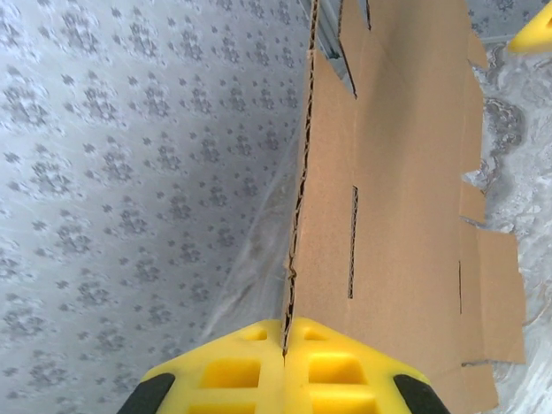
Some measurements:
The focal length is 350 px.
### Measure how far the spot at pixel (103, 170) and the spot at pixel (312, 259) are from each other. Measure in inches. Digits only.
17.3

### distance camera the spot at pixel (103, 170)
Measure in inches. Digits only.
19.1

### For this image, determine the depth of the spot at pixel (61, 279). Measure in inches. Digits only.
18.2

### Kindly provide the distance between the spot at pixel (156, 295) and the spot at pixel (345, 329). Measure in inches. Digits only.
19.2

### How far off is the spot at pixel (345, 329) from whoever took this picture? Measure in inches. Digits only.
6.4

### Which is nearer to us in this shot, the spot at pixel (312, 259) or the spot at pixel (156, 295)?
spot at pixel (312, 259)

